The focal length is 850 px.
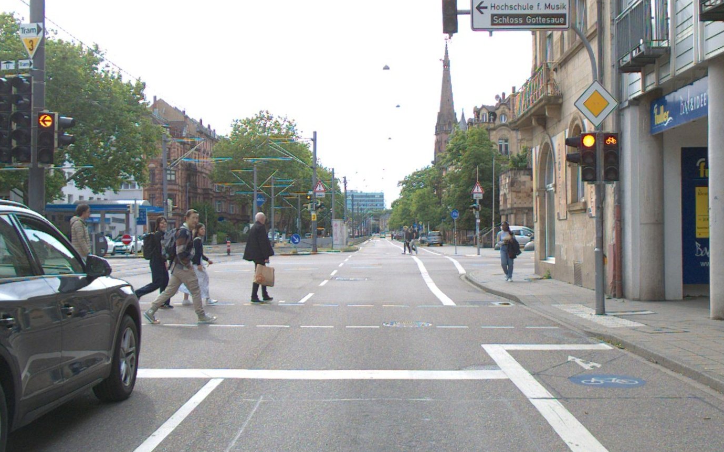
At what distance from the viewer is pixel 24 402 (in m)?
5.14

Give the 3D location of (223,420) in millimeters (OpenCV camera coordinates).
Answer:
(-1066, 1435, 6607)

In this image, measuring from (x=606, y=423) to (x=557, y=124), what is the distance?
17.4 m

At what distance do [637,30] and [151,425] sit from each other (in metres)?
11.8

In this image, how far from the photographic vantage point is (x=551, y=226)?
84.6ft

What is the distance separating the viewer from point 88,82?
252 feet

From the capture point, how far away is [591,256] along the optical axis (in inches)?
766

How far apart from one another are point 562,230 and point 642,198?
18.9 feet

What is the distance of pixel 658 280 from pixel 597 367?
331 inches

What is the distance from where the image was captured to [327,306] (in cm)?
1669

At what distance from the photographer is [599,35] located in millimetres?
18159

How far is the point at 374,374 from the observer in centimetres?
867

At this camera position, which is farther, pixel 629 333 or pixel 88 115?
pixel 88 115

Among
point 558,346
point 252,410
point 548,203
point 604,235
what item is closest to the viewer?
point 252,410

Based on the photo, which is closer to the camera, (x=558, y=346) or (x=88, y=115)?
(x=558, y=346)

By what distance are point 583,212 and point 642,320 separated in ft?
23.6

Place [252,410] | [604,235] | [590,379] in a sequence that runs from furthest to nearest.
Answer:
1. [604,235]
2. [590,379]
3. [252,410]

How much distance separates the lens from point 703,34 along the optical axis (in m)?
13.2

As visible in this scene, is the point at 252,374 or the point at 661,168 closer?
the point at 252,374

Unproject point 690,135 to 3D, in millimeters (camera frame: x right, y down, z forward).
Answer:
(6673, -1749, 16933)

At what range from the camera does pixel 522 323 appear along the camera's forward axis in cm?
1344

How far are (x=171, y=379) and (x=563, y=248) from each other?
52.4 ft

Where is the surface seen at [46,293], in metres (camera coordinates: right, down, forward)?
(-2.07, 0.43, 5.68)
